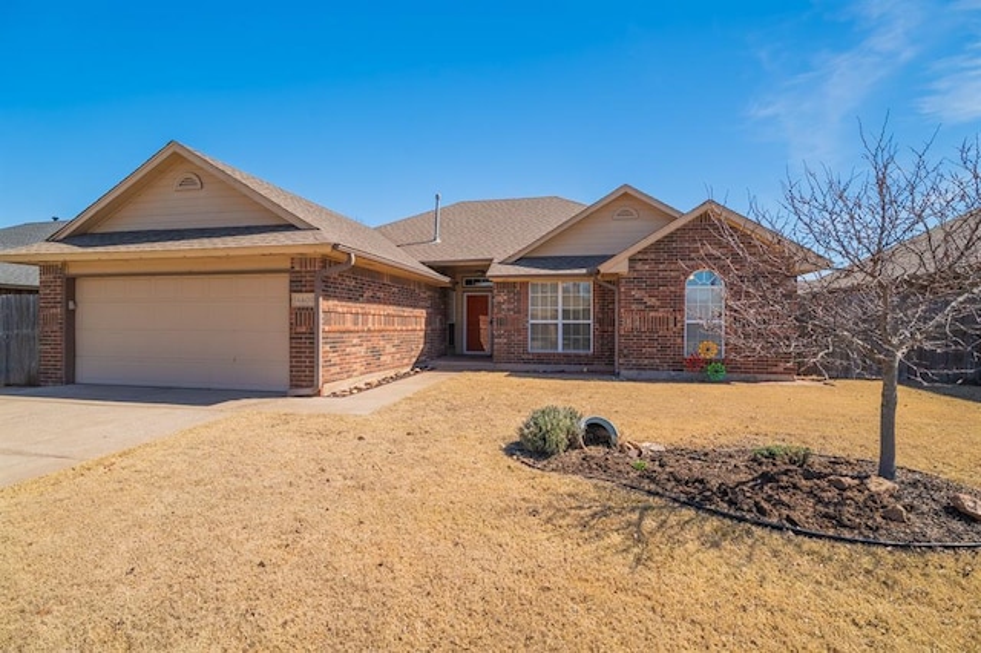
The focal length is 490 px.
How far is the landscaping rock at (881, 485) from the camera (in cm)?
432.4
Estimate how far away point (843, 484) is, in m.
4.420
